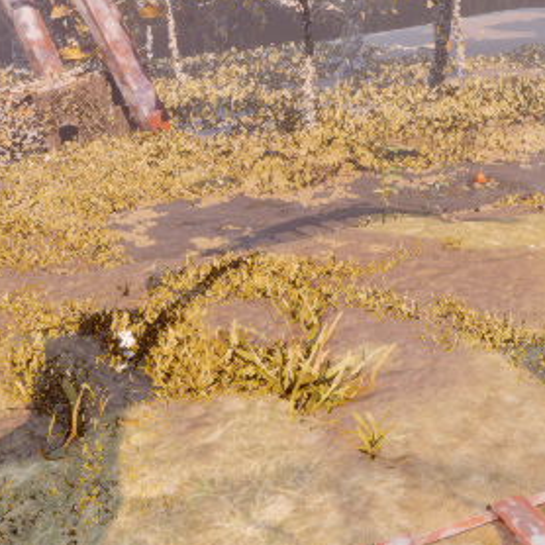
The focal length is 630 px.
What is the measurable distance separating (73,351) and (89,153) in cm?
2085

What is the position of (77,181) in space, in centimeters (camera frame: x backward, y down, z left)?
(-2745, -393, 794)

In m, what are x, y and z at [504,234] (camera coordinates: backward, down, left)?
(-16.11, -1.04, -6.28)

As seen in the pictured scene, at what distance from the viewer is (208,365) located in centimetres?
1040

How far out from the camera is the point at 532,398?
914 cm

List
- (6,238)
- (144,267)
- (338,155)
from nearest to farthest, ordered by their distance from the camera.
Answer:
(144,267) → (6,238) → (338,155)

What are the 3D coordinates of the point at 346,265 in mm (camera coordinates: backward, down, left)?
(-14612, -196, -1794)

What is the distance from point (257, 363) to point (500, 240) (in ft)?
28.1

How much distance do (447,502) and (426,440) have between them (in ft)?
3.82

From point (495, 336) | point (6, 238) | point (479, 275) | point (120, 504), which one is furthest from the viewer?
point (6, 238)

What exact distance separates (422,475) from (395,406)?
4.95ft

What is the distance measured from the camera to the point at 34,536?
7634mm

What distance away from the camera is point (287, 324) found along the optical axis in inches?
435

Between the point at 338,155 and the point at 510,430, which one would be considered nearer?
the point at 510,430

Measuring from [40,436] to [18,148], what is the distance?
25.6 m

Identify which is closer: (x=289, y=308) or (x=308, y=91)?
(x=289, y=308)

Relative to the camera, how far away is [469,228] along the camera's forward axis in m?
16.9

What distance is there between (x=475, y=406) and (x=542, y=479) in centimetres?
167

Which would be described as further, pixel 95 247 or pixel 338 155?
pixel 338 155

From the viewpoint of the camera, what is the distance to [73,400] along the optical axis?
9.26m

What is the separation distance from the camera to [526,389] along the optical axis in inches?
370

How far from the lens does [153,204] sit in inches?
942

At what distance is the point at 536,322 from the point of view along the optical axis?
10.8m
